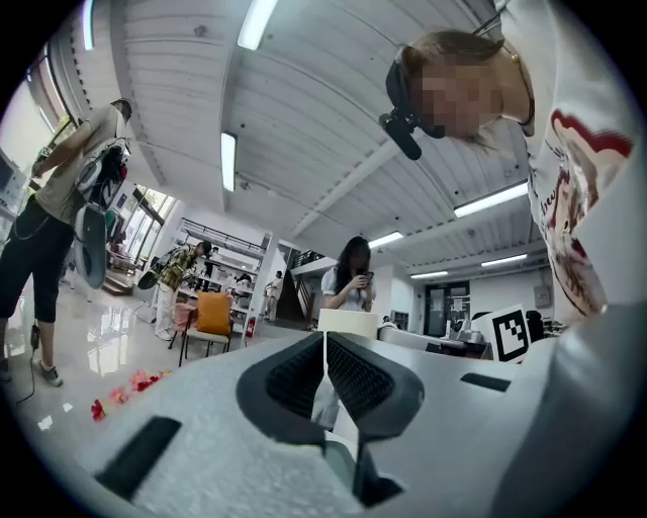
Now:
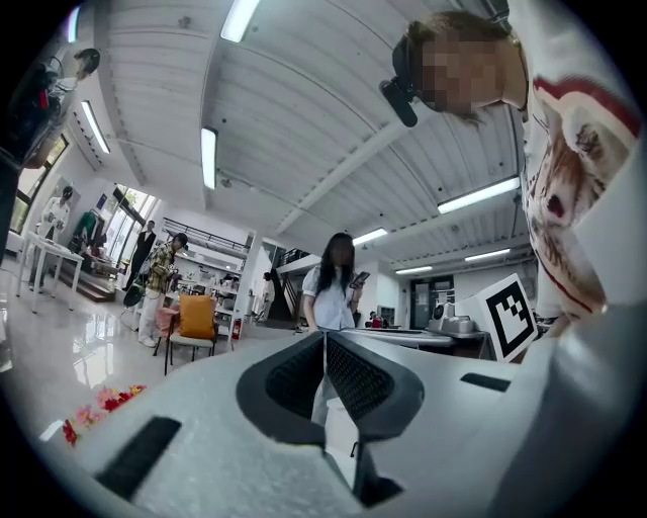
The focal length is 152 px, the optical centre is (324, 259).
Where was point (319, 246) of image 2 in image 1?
[335, 249]
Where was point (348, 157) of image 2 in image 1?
[364, 161]
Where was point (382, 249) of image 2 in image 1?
[398, 253]
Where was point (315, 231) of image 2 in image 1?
[331, 233]
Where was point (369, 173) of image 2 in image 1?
[385, 176]
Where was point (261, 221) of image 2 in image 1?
[277, 223]
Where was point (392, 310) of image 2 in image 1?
[406, 315]
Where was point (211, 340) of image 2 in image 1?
[227, 336]
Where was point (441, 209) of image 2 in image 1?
[457, 213]
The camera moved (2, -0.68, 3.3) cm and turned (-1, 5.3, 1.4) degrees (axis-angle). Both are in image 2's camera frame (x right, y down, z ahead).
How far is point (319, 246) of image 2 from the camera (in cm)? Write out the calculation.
In image 1: (335, 249)
Lens distortion: small
Corrected for the turn = (335, 249) rotated by (1, -5.3, -1.4) degrees = (321, 246)
Shift in x = 321 − 319 = 2 px, too small to triangulate
Depth ≈ 490.6 cm
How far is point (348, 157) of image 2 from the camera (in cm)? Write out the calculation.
In image 1: (364, 161)
Lens distortion: too large to triangulate
Depth ≈ 184.9 cm
